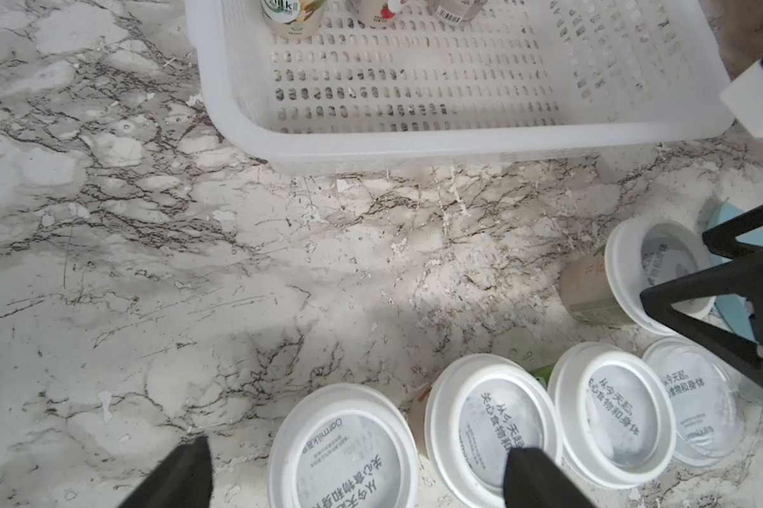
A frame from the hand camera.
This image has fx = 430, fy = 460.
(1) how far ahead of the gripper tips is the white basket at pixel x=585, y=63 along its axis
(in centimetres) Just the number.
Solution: 31.3
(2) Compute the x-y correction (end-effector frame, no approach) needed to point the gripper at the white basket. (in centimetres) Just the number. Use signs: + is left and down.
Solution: [-19.2, -4.0]
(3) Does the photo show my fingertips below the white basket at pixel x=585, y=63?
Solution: yes
